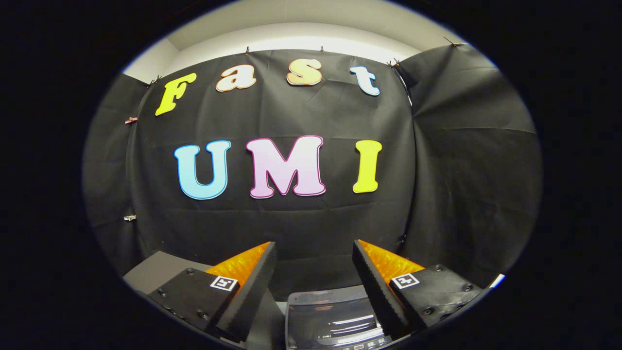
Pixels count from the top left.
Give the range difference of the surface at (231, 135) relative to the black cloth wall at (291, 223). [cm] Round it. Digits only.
-10
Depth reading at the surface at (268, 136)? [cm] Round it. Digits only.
69
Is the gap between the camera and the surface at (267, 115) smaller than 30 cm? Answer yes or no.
no
